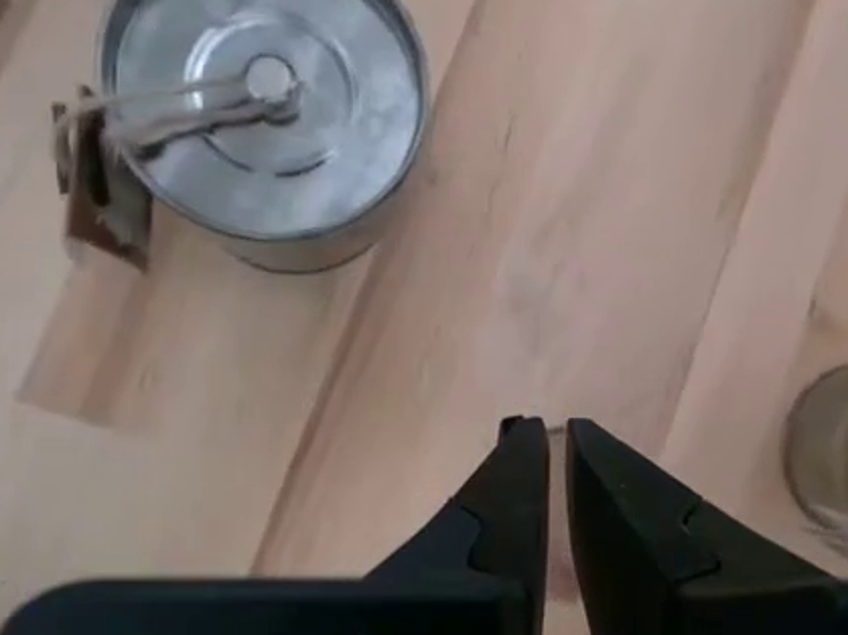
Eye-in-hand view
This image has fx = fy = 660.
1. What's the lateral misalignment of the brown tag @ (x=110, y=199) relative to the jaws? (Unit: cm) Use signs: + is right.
-10.4
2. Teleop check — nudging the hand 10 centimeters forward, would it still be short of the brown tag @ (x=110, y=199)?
Nope.
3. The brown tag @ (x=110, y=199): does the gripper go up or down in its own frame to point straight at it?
up
